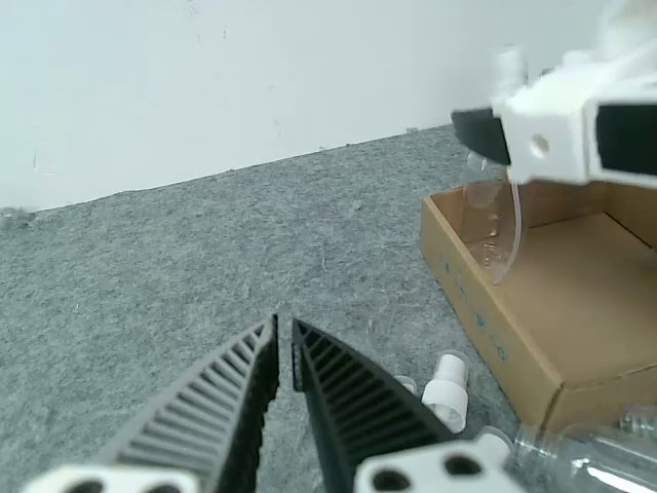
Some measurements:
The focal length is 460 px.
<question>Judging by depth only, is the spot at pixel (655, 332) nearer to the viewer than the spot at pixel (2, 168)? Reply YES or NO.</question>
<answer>YES</answer>
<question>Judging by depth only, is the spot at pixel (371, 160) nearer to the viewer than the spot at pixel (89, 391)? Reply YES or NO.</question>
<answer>NO</answer>
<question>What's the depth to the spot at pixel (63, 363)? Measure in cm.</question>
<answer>28.3</answer>
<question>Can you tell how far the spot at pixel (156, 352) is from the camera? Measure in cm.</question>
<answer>27.9</answer>
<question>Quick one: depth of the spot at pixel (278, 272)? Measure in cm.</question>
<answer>31.6</answer>
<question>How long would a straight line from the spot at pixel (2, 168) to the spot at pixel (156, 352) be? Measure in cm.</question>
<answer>26.2</answer>
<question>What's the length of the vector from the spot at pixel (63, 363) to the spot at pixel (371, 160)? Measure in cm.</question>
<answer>28.2</answer>
